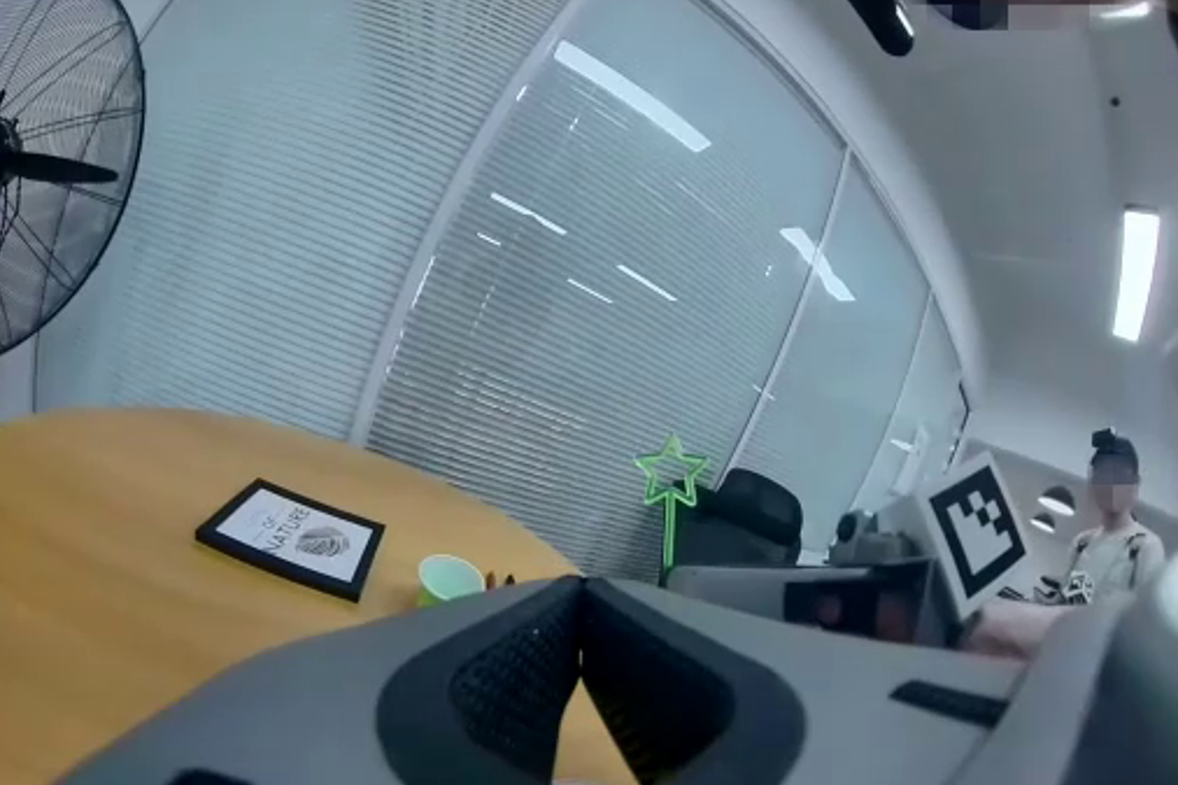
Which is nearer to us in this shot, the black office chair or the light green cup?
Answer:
the light green cup
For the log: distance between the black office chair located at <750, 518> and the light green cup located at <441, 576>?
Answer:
around 93.4 cm
